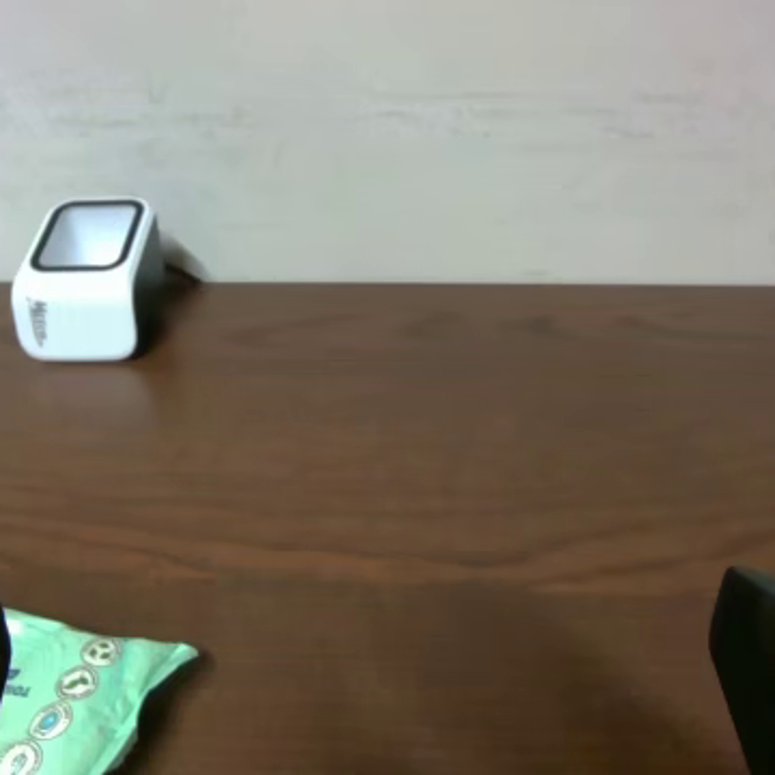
Q: If the gripper needs to reach the teal packet at [85, 677], does it go right or left from the camera's viewpoint?
A: left
Q: Seen from the camera, to align the gripper with the teal packet at [85, 677], should I move the gripper left or right?
A: left
